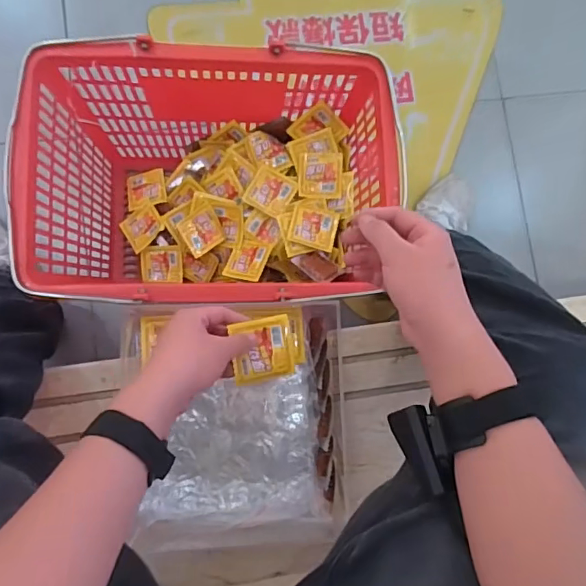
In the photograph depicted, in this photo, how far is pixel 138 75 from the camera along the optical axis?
66.3 cm

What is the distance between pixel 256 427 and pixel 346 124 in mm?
464

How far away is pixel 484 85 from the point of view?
3.119 feet

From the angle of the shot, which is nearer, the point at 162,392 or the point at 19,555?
the point at 19,555

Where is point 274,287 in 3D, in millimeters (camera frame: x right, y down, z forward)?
(-22, -6, 593)

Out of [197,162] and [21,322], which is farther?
[197,162]

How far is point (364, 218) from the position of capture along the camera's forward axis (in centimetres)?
42.4

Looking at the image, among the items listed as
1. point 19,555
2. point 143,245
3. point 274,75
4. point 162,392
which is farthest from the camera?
point 143,245

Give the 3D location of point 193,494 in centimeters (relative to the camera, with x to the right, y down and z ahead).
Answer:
(-12.2, 24.8, 59.8)

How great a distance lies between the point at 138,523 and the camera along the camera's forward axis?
57.1 centimetres

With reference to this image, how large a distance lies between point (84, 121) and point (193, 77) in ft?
0.665

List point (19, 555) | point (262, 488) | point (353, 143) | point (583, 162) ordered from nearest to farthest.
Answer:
point (19, 555)
point (262, 488)
point (353, 143)
point (583, 162)

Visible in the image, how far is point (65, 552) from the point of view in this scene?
31.0 centimetres

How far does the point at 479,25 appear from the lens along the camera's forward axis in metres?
0.936

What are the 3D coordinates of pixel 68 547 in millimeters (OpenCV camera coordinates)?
(-144, 163, 312)

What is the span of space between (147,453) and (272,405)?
236mm

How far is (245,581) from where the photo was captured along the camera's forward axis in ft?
2.065

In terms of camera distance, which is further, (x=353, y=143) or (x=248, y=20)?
(x=248, y=20)

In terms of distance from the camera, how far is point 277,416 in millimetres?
601

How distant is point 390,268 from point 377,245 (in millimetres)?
23

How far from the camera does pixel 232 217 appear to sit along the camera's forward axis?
30.56 inches

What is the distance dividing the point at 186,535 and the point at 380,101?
0.608m

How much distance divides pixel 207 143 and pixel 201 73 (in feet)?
0.509
